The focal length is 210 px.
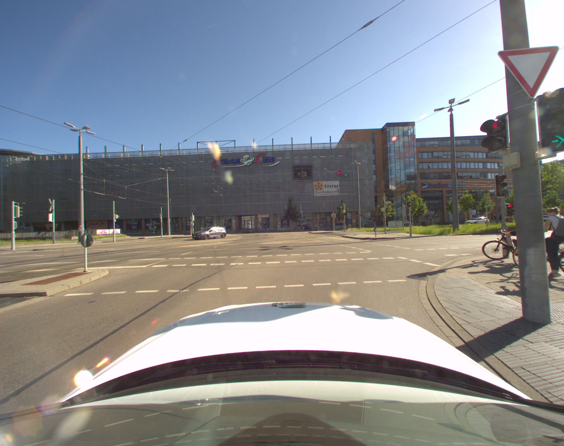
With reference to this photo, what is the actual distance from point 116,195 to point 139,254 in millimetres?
62925

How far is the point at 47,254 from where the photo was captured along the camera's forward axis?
12297 mm

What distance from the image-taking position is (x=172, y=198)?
193 feet

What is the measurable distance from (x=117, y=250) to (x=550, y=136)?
63.2 ft

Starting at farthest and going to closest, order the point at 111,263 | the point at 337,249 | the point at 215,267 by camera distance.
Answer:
the point at 337,249 → the point at 111,263 → the point at 215,267

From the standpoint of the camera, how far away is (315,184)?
189 ft

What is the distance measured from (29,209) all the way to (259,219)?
70.8 m

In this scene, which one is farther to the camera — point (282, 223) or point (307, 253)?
point (282, 223)

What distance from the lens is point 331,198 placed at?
5746 centimetres

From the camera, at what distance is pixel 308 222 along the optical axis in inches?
2291

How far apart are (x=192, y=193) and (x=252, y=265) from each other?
57.5m

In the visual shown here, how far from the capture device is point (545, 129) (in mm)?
2895

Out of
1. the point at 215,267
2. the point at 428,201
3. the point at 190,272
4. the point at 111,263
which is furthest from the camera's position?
the point at 428,201

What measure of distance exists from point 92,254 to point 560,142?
18.3m

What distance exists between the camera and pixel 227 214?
5832cm

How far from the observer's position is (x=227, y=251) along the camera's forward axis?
38.7 ft

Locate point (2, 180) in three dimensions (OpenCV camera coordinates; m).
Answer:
(-80.52, -11.60, 60.03)

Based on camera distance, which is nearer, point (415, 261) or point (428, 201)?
point (415, 261)

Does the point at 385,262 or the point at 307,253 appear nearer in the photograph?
the point at 385,262

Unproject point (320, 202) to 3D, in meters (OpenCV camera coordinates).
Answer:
(9.42, -5.12, 57.45)

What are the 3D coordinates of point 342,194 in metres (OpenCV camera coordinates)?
(15.40, -7.24, 57.62)

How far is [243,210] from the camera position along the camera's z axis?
57989 mm

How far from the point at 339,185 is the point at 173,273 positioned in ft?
181
